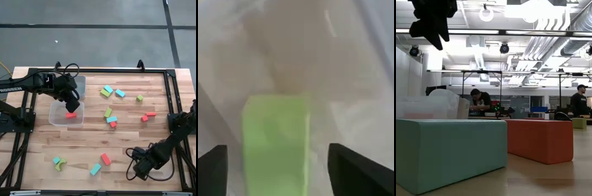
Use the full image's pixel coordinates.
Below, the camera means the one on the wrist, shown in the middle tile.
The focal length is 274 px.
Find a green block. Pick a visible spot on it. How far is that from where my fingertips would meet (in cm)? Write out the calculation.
Where the fingertips would meet: pixel (282, 155), depth ≈ 10.9 cm
Green block: pixel (274, 162), depth ≈ 12.7 cm
Forward = object depth - fingertip depth = 12.7 - 10.9 = 1.8 cm
Right of the fingertips ≈ -0.2 cm
Down from the fingertips ≈ 0.7 cm
Total distance = sqrt(forward^2 + right^2 + down^2) = sqrt(1.8^2 + (-0.2)^2 + 0.7^2) = 1.9 cm
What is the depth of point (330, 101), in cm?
14.8
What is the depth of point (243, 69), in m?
0.147
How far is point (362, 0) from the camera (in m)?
0.128
